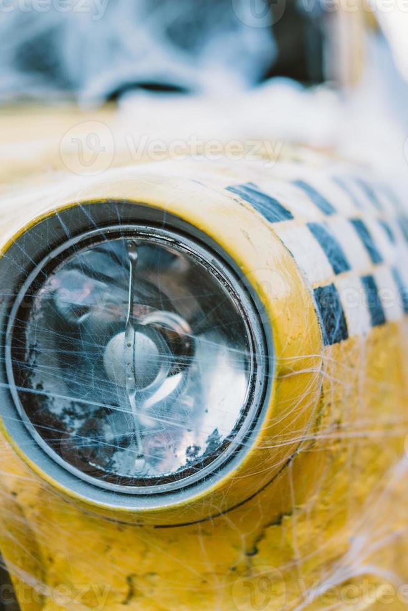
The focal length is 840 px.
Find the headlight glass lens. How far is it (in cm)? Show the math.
Position in the image: (133, 361)
Edges: (86, 241), (179, 481)
Span in pixels = √((179 − 86)² + (481 − 241)²) = 257 px
Real span ≈ 16.7 cm
Depth = focal length × real span / span in pixels = 840 × 16.7 / 257 = 54.6 cm
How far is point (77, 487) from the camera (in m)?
0.558
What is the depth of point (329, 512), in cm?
64.2
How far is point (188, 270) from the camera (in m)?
0.543
